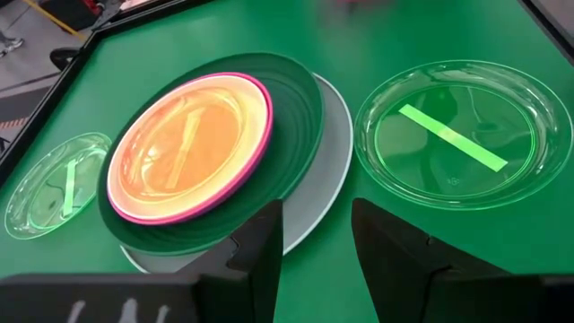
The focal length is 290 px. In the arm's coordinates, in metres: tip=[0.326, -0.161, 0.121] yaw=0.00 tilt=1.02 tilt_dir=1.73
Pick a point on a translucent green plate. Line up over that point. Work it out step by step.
Translucent green plate: pixel (463, 124)
Going straight down, the gripper lands at: (347, 293)
Offset right in the image ≈ 0.115 m
Offset up in the image ≈ 0.128 m
Image right, in the arm's axes = (cos(yaw), sin(yaw)) = (cos(0.00), sin(0.00)) = (1.000, 0.000)
Image up, in the arm's axes = (-sin(yaw), cos(yaw)) = (0.000, 1.000)
Move = offset right × image right + offset up × image up = 0.115 × (1.000, 0.000) + 0.128 × (0.000, 1.000) = (0.115, 0.128) m
Target = tip + move = (0.326, -0.161) + (0.115, 0.128) = (0.441, -0.033) m
Length of the move = √(0.115² + 0.128²) = 0.172 m
Lined up before the move (within 0.02 m)? 0.172 ≥ 0.02, so no
